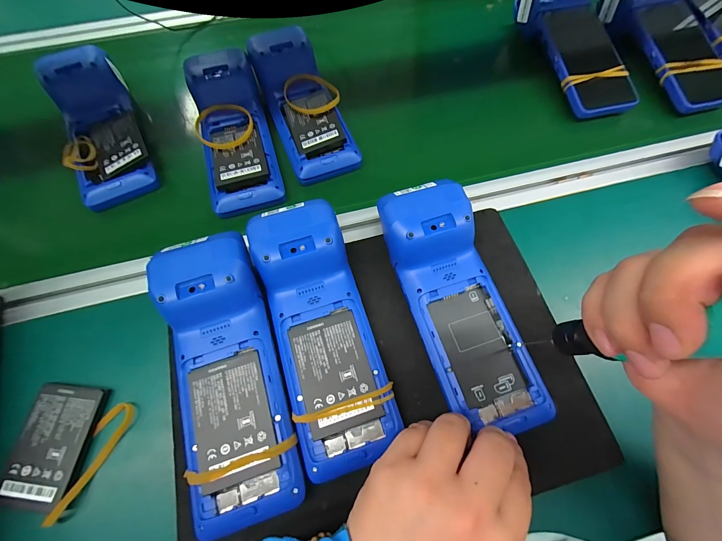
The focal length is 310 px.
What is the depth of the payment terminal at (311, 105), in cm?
38.9
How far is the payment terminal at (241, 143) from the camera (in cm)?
36.6
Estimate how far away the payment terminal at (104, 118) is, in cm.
37.5
